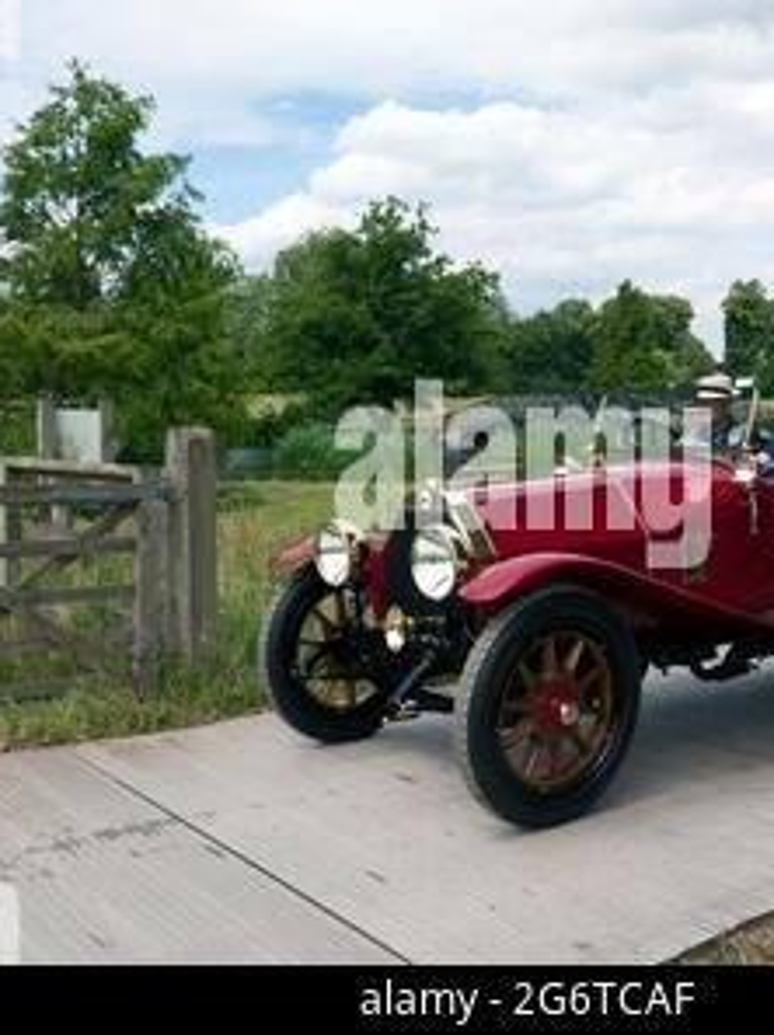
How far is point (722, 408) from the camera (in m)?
5.324
